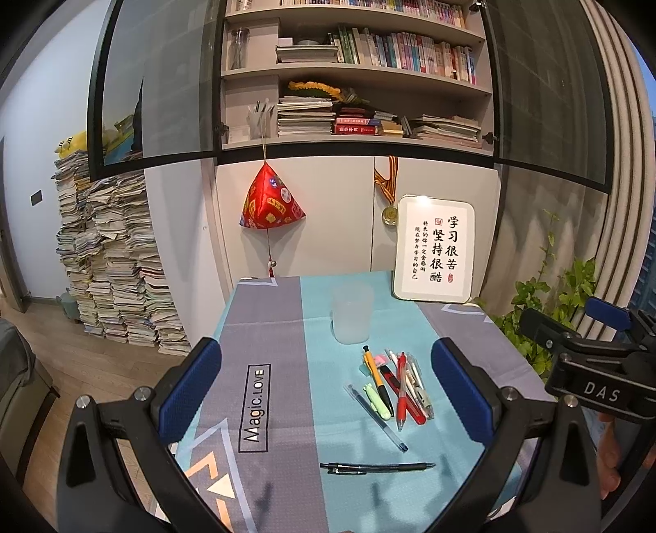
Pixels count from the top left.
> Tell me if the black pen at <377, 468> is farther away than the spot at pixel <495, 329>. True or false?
False
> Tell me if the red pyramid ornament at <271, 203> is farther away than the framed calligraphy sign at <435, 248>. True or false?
True
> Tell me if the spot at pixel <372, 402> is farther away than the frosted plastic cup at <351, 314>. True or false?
False
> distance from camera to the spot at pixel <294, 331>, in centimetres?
About 46.7 cm from the camera.
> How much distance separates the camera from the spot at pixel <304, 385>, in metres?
I'd estimate 0.352 m.
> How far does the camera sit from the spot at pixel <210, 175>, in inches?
It's 27.8 in away.
